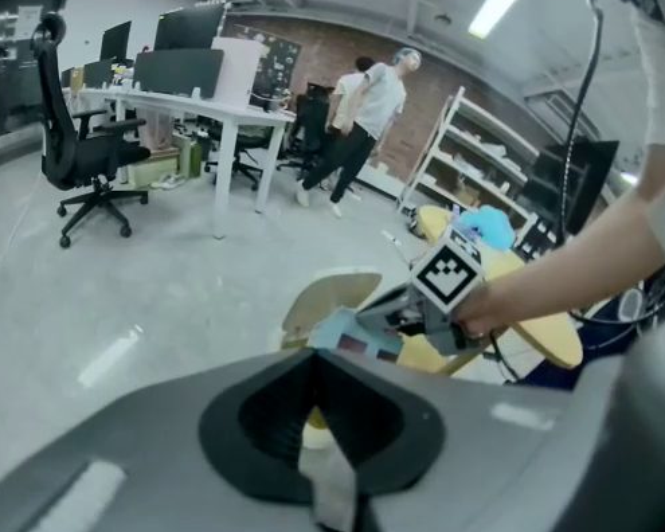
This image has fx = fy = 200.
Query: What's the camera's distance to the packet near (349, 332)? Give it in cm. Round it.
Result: ~33cm
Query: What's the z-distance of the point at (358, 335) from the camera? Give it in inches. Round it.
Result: ~13in
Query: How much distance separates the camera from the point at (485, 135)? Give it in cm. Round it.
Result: ~253cm
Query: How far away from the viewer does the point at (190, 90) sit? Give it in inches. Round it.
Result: ~25in
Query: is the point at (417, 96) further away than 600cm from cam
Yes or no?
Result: no
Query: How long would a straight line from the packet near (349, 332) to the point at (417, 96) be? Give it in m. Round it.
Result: ~3.82m
